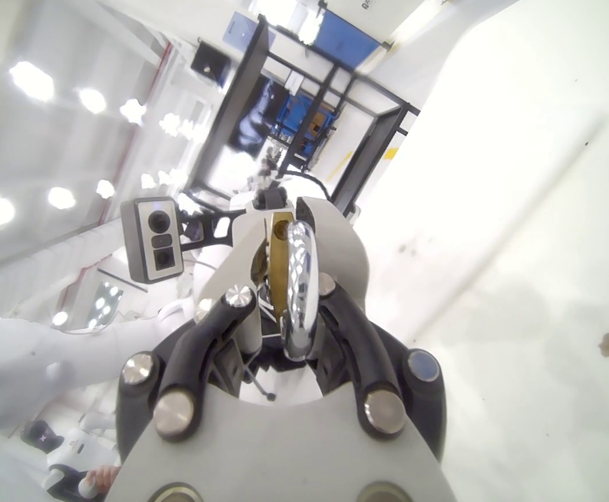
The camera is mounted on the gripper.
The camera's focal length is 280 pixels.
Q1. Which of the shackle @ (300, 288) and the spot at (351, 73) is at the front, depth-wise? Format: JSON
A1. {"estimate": "shackle @ (300, 288)"}

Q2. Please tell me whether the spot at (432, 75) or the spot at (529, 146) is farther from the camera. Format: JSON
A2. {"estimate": "spot at (432, 75)"}

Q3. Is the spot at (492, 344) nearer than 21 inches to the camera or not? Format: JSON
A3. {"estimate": true}

